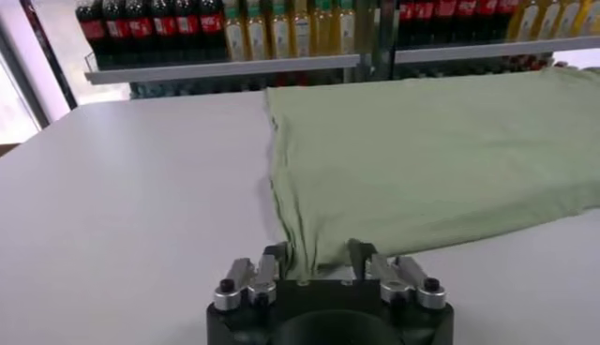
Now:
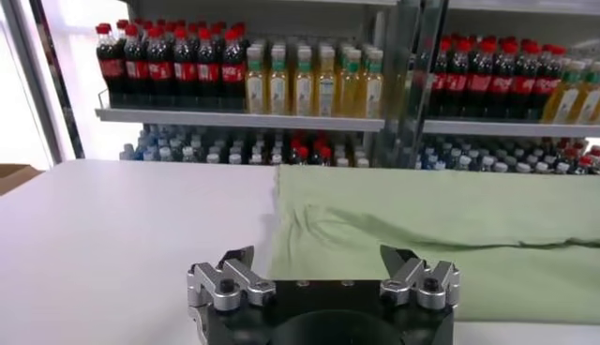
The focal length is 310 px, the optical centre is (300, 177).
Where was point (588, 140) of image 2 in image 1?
[554, 56]
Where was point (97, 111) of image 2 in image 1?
[86, 74]
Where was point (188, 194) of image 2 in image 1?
[194, 115]
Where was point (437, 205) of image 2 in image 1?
[396, 103]
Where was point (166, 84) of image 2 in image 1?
[149, 41]
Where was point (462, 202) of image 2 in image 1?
[417, 99]
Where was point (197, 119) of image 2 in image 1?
[184, 72]
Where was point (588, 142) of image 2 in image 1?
[554, 59]
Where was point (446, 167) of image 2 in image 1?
hidden
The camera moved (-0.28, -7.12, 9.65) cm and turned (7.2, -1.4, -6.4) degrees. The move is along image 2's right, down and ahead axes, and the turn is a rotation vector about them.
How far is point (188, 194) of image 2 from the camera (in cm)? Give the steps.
Match in image 1: (194, 115)
Lens distortion: small
With the camera's turn undone = (194, 115) rotated by (-7.2, 1.4, 6.4) degrees = (210, 144)
Disparity in y = 144 − 194 = -50 px
Pixels from centre = 144 − 177 = -33 px
Depth = (focal length × move down − pixels from centre × move ahead) ÷ disparity = (310 × (-7.12) − (-33) × 9.65) ÷ (-50) = (-2207.2 − (-318.45)) ÷ (-50) = -1888.75 ÷ (-50) = 37.8 cm
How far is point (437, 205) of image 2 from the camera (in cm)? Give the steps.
Match in image 1: (396, 103)
Lens distortion: small
With the camera's turn undone = (396, 103) rotated by (-7.2, 1.4, 6.4) degrees = (408, 154)
Disparity in y = 154 − 205 = -51 px
Pixels from centre = 154 − 177 = -23 px
Depth = (focal length × move down − pixels from centre × move ahead) ÷ disparity = (310 × (-7.12) − (-23) × 9.65) ÷ (-51) = (-2207.2 − (-221.95)) ÷ (-51) = -1985.25 ÷ (-51) = 38.9 cm
